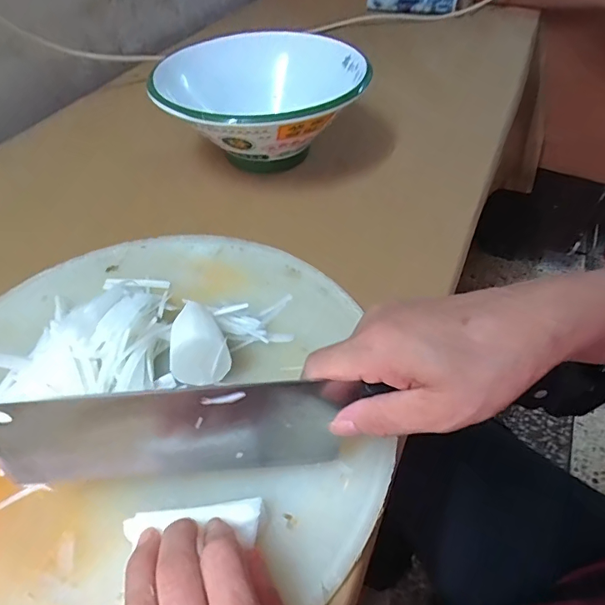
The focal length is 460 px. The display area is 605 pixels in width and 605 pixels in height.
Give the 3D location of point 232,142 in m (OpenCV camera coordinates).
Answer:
(-0.071, -0.163, 0.471)

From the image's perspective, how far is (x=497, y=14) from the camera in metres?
0.927

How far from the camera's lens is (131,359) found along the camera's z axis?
32.8 centimetres

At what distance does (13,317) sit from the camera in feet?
1.276

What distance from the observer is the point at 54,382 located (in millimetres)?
305

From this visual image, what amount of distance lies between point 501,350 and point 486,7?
3.219 feet

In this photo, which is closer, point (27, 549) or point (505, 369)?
point (505, 369)

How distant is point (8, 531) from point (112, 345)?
0.122 m

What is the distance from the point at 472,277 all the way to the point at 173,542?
4.489 feet

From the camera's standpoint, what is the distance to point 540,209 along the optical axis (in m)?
1.253

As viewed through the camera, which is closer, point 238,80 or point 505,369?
point 505,369

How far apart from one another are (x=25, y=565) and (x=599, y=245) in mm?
1630

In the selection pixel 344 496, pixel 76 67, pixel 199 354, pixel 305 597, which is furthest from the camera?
pixel 76 67

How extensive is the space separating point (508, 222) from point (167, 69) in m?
1.099

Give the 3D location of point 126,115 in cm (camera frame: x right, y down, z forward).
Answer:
(-20.5, -21.8, 54.2)

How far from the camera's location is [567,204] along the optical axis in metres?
1.228

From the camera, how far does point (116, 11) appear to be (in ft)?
2.679

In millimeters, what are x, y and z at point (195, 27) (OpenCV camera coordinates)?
(-235, -606, 1022)

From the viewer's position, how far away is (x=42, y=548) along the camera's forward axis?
26.5cm

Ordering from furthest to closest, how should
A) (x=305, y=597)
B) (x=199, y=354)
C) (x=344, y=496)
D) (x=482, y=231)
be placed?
(x=482, y=231) → (x=199, y=354) → (x=344, y=496) → (x=305, y=597)

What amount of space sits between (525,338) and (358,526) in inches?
5.77

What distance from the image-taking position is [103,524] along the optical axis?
27.1 centimetres
